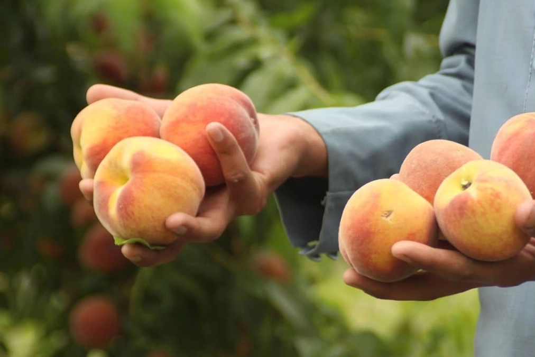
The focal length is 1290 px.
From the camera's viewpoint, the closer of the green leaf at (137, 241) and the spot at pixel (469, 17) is the green leaf at (137, 241).
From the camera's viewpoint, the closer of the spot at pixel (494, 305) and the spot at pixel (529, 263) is the spot at pixel (529, 263).
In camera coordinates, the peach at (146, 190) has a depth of 0.845 metres.
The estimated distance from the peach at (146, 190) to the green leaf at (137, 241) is 0.035 metres.
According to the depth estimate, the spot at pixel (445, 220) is 0.751 metres from the camera.
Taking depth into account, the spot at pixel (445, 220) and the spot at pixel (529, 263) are 0.054 metres apart.
